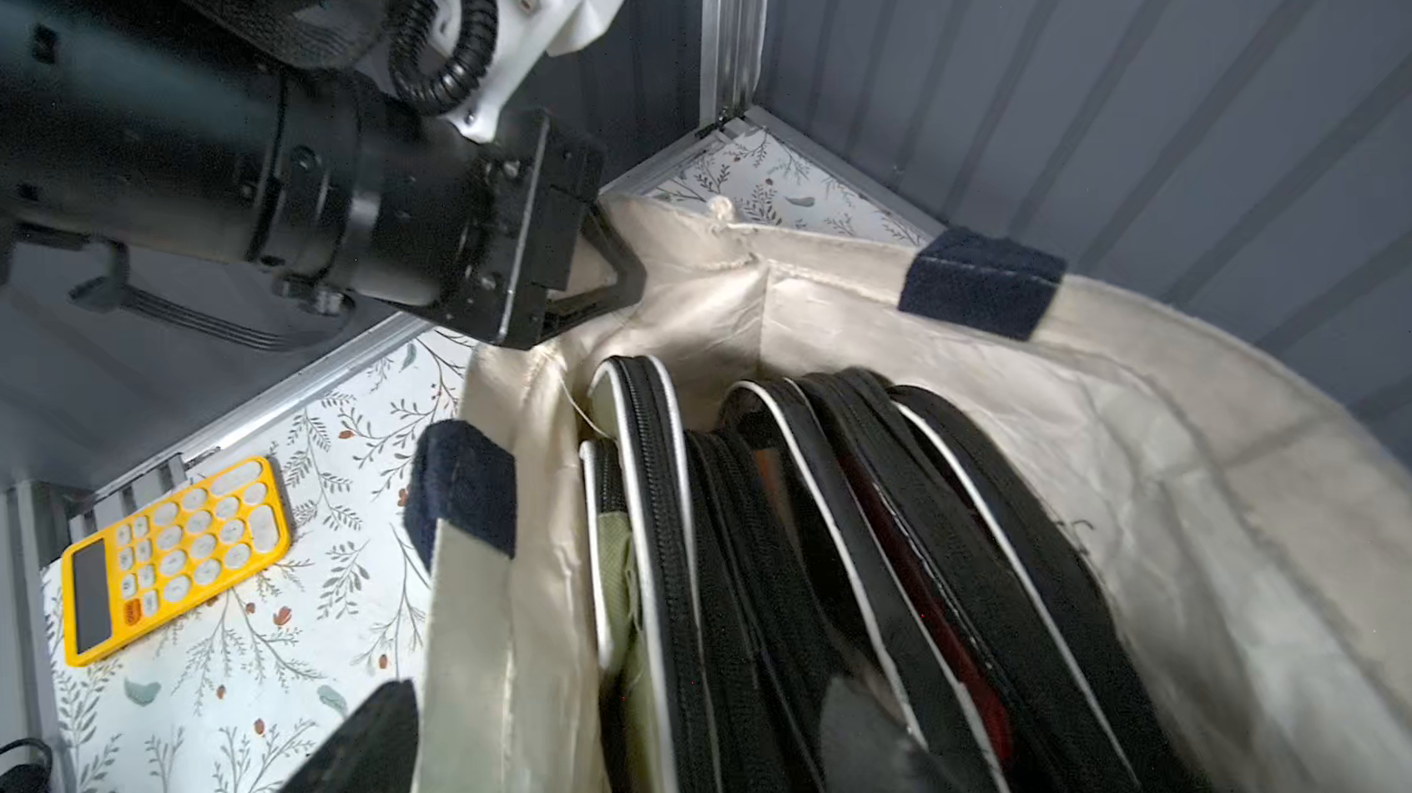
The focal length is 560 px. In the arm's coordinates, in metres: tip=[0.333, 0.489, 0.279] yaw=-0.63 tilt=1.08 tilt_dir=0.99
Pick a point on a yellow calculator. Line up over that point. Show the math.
Yellow calculator: at (198, 540)
Going straight down, the gripper lands at: (671, 788)
Error right in the picture ≈ -0.321 m
Error up in the picture ≈ 0.130 m
Picture right, in the arm's axes = (cos(yaw), sin(yaw)) = (cos(-0.63), sin(-0.63)) = (0.808, -0.589)
Picture up, in the arm's axes = (-sin(yaw), cos(yaw)) = (0.589, 0.808)
Move = error right × picture right + error up × picture up = -0.321 × (0.808, -0.589) + 0.130 × (0.589, 0.808) = (-0.183, 0.294) m
Goal = tip + move = (0.333, 0.489) + (-0.183, 0.294) = (0.150, 0.783) m
Length of the move = √((-0.183)² + 0.294²) = 0.346 m
Already lined up (within 0.02 m)? 0.346 ≥ 0.02, so no
